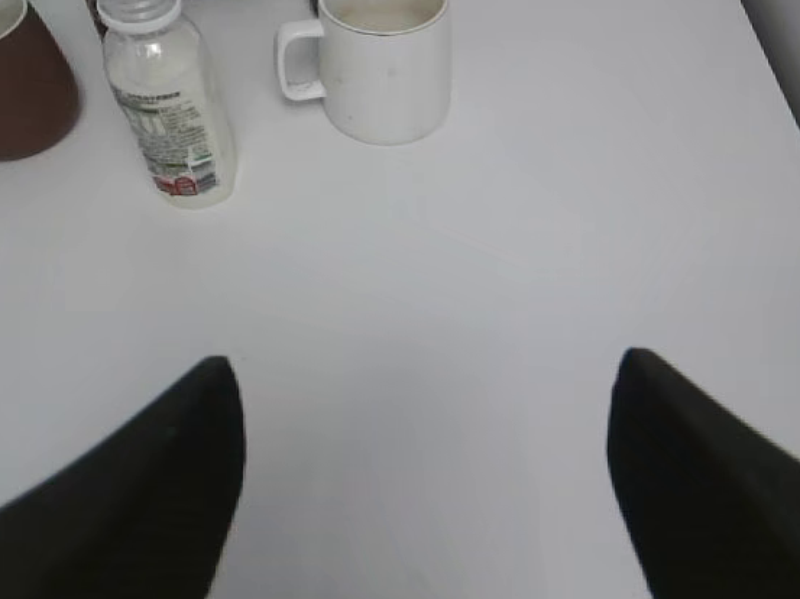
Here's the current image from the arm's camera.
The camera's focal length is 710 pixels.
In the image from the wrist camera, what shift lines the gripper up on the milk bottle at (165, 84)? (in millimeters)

left by 131, up by 4

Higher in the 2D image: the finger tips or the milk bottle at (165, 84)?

the milk bottle at (165, 84)

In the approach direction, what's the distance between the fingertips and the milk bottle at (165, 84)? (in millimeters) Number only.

275

